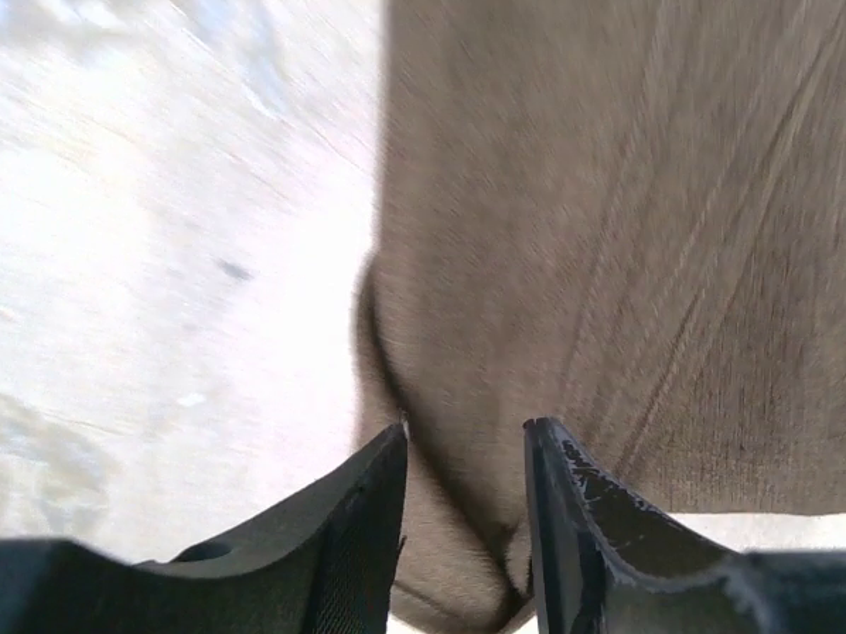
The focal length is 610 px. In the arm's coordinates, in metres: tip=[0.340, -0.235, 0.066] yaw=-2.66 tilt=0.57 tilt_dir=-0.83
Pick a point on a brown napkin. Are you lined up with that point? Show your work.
Brown napkin: pixel (654, 135)
Spot straight below the gripper: (505, 367)
Error right in the picture: about 0.042 m
Error up in the picture: about 0.071 m
Picture right, in the arm's axes = (cos(yaw), sin(yaw)) = (cos(-2.66), sin(-2.66)) = (-0.886, -0.463)
Picture up, in the arm's axes = (-sin(yaw), cos(yaw)) = (0.463, -0.886)
Move = error right * picture right + error up * picture up = 0.042 * (-0.886, -0.463) + 0.071 * (0.463, -0.886) = (-0.004, -0.082) m
Goal = tip + move = (0.340, -0.235) + (-0.004, -0.082) = (0.336, -0.317) m
Length of the move = sqrt((-0.004)^2 + (-0.082)^2) = 0.082 m
Lined up (within 0.02 m)? 0.082 >= 0.02, so no
